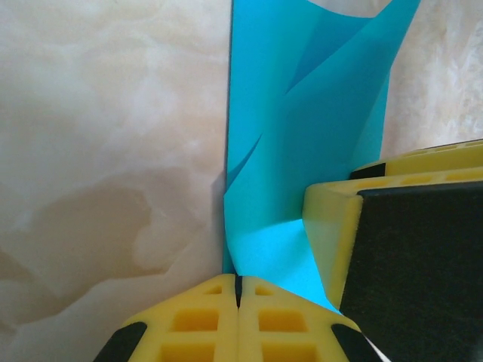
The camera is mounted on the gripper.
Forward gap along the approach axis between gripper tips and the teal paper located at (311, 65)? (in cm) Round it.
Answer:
Estimated 5 centimetres.
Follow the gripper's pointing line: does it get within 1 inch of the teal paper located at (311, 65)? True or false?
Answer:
False.
